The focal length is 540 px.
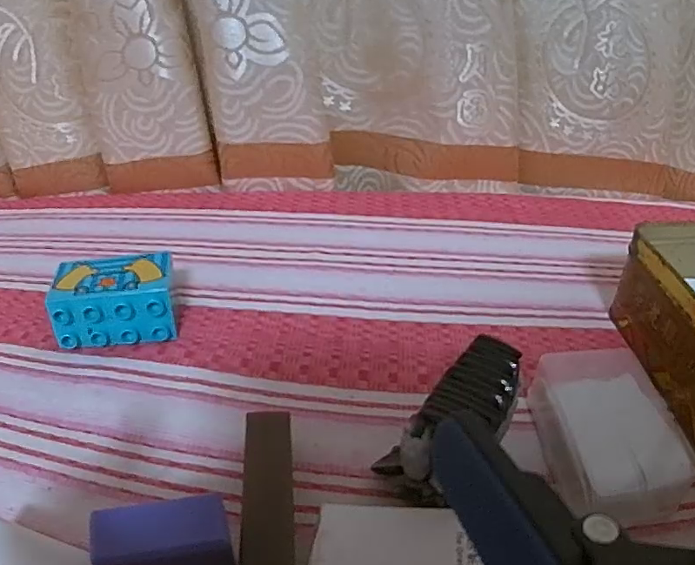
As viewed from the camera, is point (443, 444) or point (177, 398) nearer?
point (443, 444)

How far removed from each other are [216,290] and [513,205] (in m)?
0.243

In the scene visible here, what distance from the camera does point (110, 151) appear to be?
0.391 m

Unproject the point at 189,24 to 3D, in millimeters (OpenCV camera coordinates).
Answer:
(-107, -188, 341)

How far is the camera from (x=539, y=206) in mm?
406

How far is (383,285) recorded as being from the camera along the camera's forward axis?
309 millimetres

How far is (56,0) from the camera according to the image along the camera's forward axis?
32.4 cm

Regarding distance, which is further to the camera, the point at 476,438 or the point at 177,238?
the point at 177,238

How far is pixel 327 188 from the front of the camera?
42.2 cm

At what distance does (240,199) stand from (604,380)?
0.964ft

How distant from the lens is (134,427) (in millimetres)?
208

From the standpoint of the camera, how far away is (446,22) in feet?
1.142

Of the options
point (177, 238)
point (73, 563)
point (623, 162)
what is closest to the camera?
point (73, 563)

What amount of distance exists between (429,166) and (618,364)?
0.802ft

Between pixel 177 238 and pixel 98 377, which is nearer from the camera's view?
pixel 98 377

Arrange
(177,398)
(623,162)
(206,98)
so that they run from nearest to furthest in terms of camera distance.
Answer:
(177,398)
(206,98)
(623,162)

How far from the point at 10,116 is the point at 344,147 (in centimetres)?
28.7

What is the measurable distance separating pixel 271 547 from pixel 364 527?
0.092ft

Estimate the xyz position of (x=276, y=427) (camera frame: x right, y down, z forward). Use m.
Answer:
(-0.024, 0.051, 0.184)

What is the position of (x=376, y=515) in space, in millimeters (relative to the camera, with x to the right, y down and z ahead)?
(12, 70, 152)

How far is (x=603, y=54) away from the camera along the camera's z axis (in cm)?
36.4

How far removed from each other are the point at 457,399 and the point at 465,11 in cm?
28.5

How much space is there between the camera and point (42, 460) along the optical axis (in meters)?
0.185
